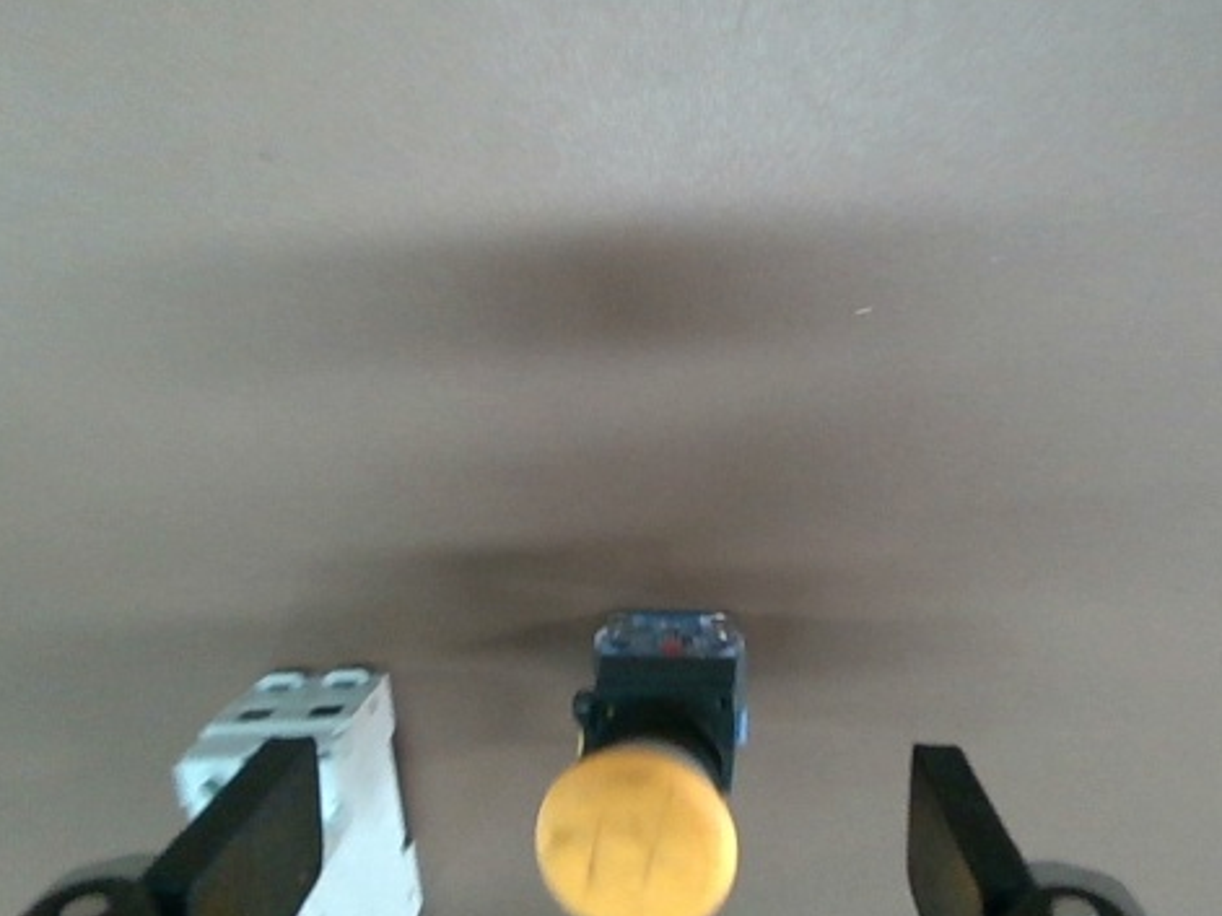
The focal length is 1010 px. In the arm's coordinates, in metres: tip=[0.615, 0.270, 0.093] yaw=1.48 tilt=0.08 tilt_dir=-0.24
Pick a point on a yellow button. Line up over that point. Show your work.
Yellow button: pixel (636, 834)
Going straight down, the gripper lands at: (649, 569)
Offset right in the picture ≈ 0.000 m
Offset up in the picture ≈ -0.024 m
Picture right, in the arm's axes = (cos(yaw), sin(yaw)) = (cos(1.48), sin(1.48)) = (0.091, 0.996)
Picture up, in the arm's axes = (-sin(yaw), cos(yaw)) = (-0.996, 0.091)
Move = offset right × picture right + offset up × picture up = 0.000 × (0.091, 0.996) + (-0.024) × (-0.996, 0.091) = (0.024, -0.002) m
Goal = tip + move = (0.615, 0.270) + (0.024, -0.002) = (0.639, 0.268) m
Length of the move = √(0.024² + (-0.002)²) = 0.024 m
Already lined up (within 0.02 m)? 0.024 ≥ 0.02, so no
